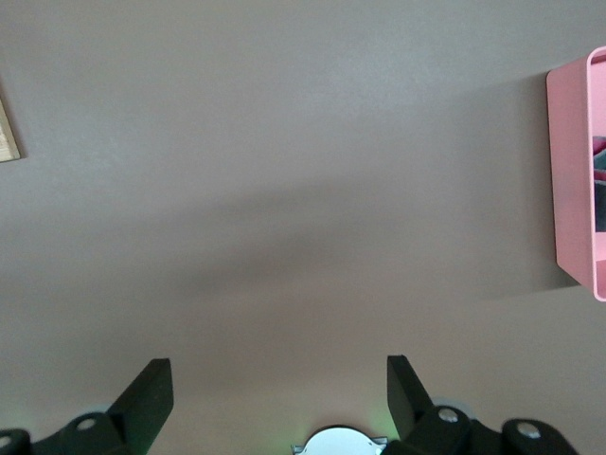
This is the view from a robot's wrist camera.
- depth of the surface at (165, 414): 14.1cm.
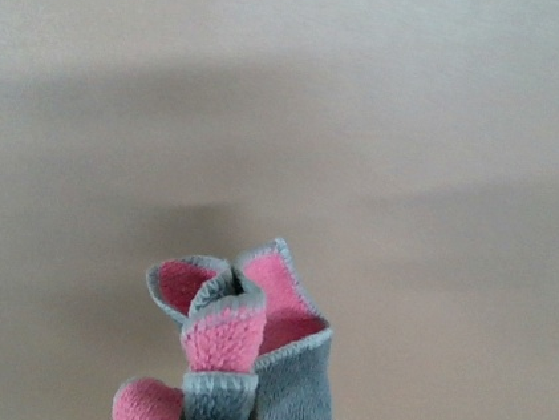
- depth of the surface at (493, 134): 32.3cm.
